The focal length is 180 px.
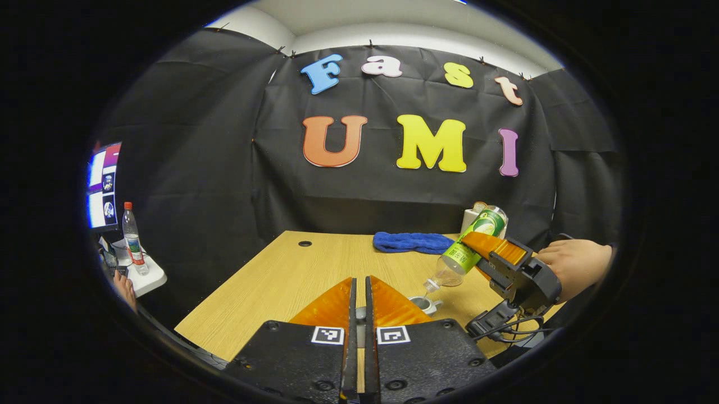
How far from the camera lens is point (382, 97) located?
0.751 metres

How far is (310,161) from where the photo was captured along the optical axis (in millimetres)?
801

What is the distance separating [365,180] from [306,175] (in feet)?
0.898

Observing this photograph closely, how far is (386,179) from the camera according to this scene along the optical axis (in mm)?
786

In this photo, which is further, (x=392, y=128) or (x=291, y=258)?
(x=392, y=128)

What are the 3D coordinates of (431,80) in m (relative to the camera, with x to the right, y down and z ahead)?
(0.401, -0.784, 0.696)

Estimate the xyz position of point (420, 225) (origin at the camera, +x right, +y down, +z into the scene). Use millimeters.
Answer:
(288, 107, 798)

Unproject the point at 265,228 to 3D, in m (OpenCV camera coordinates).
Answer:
(-0.480, 0.131, 0.827)

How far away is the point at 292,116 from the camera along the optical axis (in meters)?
0.783

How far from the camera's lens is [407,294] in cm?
37.9

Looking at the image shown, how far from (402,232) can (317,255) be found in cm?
41.5

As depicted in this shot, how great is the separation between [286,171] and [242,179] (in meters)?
0.227

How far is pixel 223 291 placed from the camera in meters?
0.290

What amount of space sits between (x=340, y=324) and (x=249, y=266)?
1.633ft

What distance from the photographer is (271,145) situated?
0.774 m

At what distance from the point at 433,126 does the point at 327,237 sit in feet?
2.558

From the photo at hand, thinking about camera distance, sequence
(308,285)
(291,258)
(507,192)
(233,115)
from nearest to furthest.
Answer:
(308,285)
(291,258)
(233,115)
(507,192)

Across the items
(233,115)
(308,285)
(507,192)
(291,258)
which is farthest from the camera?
(507,192)

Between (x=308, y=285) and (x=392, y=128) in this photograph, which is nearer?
(x=308, y=285)

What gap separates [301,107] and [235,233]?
800 mm

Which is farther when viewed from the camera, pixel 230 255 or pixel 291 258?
pixel 230 255

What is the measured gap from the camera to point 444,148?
742 mm

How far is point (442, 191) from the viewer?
76.6cm
